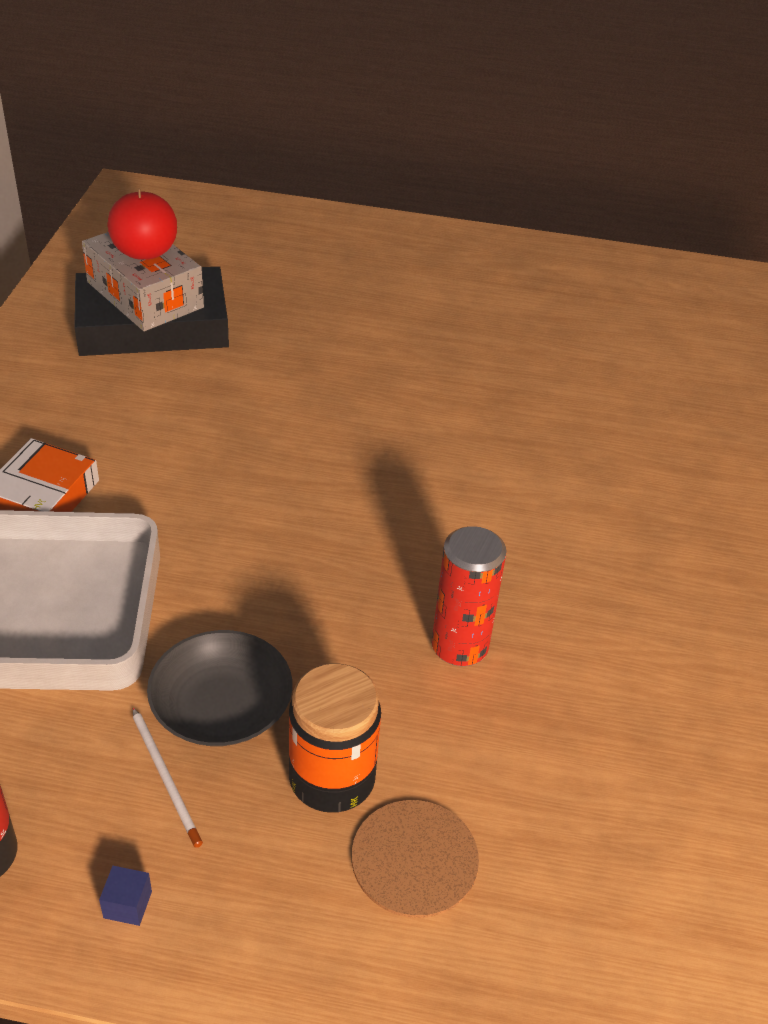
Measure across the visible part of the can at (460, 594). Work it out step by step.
Actual span ≈ 5.2 cm
Opposite edges: (438, 591), (497, 601)
Span in pixels = √((497 − 438)² + (601 − 591)²) = 60 px
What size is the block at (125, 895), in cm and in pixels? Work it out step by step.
Actual span ≈ 3.9 cm
Opposite edges: (120, 921), (131, 869)
Span in pixels = √((131 − 120)² + (921 − 869)²) = 53 px
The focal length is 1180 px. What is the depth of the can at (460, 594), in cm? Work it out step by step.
Distance = focal length × actual span / span in pixels = 1180 × 5.2 / 60 = 102.3 cm
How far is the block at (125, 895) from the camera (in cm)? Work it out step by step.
Distance = focal length × actual span / span in pixels = 1180 × 3.9 / 53 = 86.8 cm
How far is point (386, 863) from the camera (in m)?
0.925
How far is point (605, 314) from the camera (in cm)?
149.5
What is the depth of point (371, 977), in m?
0.863
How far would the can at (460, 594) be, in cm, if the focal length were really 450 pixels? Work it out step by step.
Distance = focal length × actual span / span in pixels = 450 × 5.2 / 60 = 39.0 cm
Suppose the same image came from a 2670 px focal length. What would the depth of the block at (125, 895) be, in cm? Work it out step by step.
Distance = focal length × actual span / span in pixels = 2670 × 3.9 / 53 = 196.5 cm
